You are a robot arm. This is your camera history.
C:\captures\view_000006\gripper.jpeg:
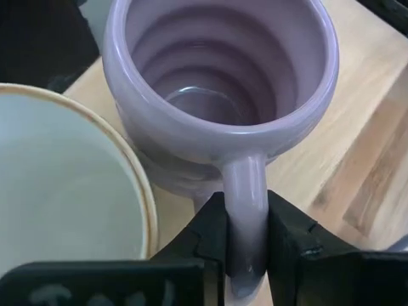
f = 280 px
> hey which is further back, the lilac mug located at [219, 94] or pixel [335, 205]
pixel [335, 205]
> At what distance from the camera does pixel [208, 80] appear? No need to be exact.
17cm
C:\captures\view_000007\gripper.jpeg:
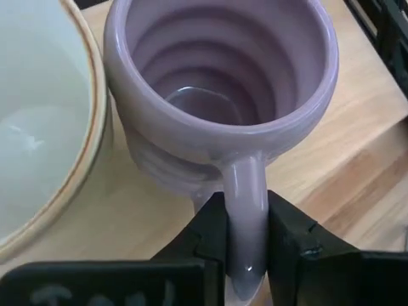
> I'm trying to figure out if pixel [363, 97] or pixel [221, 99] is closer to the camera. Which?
pixel [221, 99]
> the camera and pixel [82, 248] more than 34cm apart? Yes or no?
no
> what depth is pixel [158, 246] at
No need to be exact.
18cm
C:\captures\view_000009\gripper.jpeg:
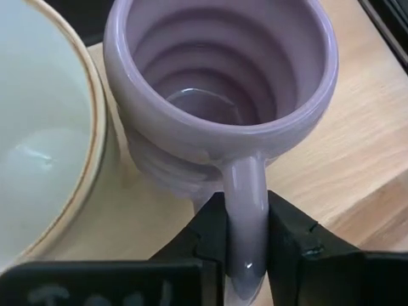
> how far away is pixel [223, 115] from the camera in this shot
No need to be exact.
17cm
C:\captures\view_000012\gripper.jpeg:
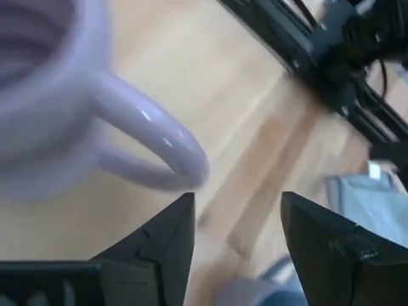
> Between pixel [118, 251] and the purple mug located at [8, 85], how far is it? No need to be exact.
15cm
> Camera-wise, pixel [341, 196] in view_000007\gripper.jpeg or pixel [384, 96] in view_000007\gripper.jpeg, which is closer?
pixel [384, 96] in view_000007\gripper.jpeg
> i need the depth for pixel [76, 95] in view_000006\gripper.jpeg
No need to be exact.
21cm
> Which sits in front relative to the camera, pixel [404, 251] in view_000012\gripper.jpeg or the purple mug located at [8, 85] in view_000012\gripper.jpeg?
pixel [404, 251] in view_000012\gripper.jpeg
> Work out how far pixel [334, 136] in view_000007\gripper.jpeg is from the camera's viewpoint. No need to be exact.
23cm
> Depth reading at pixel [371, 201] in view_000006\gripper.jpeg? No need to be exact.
36cm
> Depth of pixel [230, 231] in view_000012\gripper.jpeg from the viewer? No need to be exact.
35cm
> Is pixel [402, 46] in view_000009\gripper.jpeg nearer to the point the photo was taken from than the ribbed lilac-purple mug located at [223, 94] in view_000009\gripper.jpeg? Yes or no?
no
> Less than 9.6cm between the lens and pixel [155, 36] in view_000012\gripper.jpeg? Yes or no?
no
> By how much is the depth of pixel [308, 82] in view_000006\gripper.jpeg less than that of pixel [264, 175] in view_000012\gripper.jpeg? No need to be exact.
26cm
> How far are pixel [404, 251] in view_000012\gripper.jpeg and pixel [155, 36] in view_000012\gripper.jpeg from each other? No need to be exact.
20cm
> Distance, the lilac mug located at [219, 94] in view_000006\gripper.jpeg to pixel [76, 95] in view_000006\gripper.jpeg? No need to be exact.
11cm
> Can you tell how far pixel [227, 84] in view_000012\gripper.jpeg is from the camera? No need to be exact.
22cm
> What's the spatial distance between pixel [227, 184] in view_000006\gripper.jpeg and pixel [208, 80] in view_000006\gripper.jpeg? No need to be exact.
10cm
